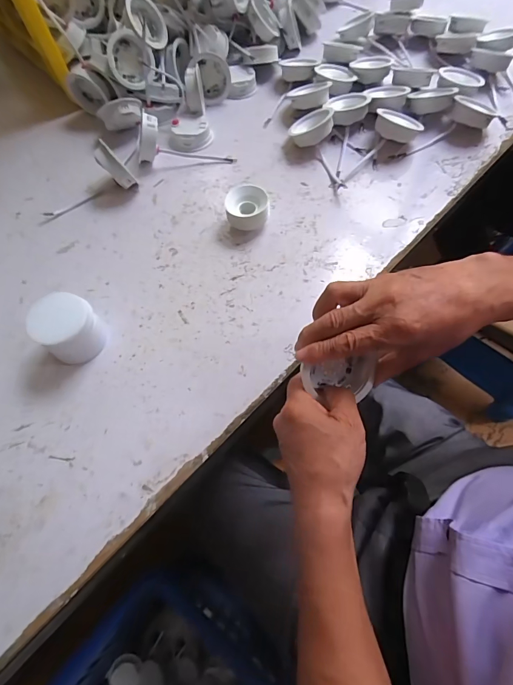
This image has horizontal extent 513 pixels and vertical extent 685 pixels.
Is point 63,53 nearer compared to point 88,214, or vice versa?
point 88,214

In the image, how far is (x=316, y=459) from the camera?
0.879 feet

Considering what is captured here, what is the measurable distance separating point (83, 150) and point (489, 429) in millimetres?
1311

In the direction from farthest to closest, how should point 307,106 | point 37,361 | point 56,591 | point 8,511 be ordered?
1. point 307,106
2. point 37,361
3. point 8,511
4. point 56,591

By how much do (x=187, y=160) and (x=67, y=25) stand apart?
1.014 feet

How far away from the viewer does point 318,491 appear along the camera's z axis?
257mm

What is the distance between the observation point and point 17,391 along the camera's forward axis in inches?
15.91

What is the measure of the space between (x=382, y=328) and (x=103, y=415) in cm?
29.8

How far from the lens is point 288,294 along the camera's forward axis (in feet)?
1.466

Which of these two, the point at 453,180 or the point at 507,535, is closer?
the point at 507,535

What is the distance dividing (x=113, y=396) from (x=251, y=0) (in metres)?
0.705

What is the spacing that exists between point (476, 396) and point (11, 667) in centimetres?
117.7

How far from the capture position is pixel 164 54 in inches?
23.71

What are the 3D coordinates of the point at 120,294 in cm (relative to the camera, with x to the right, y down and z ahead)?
(-17.2, -6.1, 45.6)

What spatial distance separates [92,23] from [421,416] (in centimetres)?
83.7

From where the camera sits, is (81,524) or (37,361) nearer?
(81,524)

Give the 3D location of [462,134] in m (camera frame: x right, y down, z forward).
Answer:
(0.323, -0.325, 0.562)

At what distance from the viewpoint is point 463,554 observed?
10.09 inches

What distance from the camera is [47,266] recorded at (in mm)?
487

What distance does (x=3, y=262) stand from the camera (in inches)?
19.32

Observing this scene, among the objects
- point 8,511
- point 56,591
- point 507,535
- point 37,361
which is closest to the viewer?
point 507,535

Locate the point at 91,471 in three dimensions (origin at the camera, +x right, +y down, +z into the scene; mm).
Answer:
(-166, 130, 361)

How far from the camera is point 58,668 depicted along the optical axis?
0.599 m
